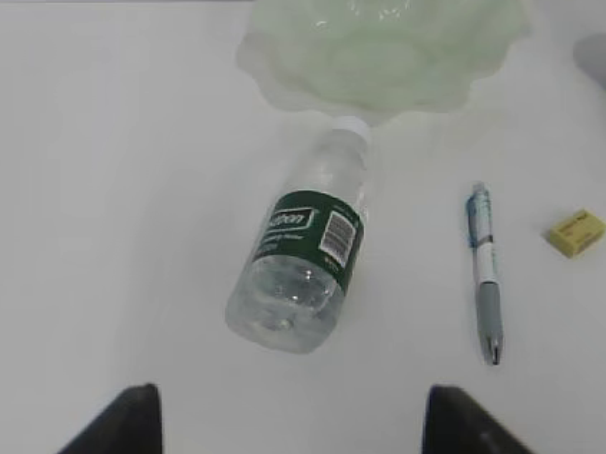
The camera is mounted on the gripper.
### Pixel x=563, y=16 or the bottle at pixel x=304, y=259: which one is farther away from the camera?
Pixel x=563, y=16.

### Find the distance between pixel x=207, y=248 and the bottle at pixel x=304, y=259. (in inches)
3.9 in.

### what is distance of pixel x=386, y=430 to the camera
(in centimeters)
37.0 cm.

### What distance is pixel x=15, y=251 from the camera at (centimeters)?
44.5 cm.

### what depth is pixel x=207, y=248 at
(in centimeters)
45.2 cm.

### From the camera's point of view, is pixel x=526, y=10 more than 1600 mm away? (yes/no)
No.

